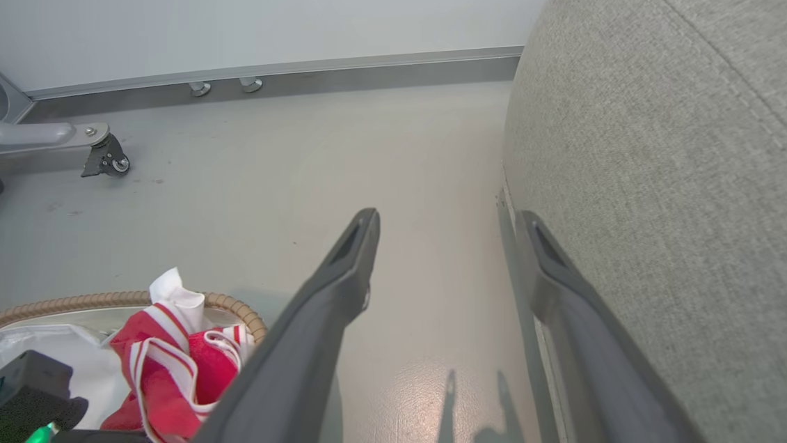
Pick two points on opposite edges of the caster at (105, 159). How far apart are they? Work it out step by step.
Actual size ≈ 5.5 cm
Edges: (105, 137), (105, 173)
Size in the image = 173 - 137 = 36 px
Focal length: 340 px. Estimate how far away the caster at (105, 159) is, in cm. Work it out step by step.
Distance from the camera = focal length × actual size / size in the image = 340 × 5.5 / 36 = 51.9 cm
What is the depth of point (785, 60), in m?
0.113
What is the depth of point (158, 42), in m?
0.508
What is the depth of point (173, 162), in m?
0.546
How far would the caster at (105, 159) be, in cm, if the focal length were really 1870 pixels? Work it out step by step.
Distance from the camera = focal length × actual size / size in the image = 1870 × 5.5 / 36 = 285.7 cm
